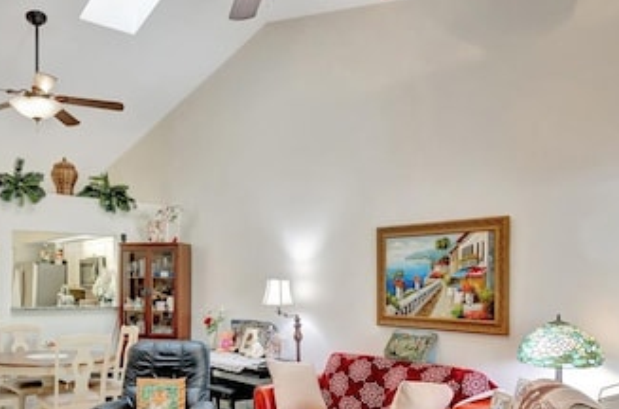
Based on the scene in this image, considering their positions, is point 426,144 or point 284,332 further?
point 284,332

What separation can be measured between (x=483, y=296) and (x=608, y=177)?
105 centimetres

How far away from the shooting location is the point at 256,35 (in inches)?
240

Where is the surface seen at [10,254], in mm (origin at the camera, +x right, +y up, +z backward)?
(-3109, -523, -6018)

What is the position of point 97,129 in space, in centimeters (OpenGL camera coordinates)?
(-248, 85, -699)

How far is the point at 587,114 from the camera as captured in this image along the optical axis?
370 cm

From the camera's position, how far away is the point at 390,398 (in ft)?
13.5

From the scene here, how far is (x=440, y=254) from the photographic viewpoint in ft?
14.2

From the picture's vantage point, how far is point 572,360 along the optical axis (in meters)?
3.11

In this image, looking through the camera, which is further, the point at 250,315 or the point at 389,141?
the point at 250,315

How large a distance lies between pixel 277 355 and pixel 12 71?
3609 mm

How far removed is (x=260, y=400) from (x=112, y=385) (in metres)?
1.59

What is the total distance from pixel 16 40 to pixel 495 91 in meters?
4.03

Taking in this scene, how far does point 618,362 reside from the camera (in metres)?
3.39

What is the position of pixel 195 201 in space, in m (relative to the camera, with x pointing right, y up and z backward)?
(-1.28, 0.02, -6.66)

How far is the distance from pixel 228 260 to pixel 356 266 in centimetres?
177

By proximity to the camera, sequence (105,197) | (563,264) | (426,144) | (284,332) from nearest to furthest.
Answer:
(563,264), (426,144), (284,332), (105,197)

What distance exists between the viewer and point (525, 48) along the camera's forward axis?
159 inches

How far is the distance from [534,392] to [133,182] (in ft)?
20.1

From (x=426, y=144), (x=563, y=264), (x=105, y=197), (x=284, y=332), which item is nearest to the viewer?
(x=563, y=264)

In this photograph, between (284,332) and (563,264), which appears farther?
(284,332)

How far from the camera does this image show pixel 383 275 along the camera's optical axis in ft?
15.2

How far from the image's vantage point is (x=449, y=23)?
14.6 feet
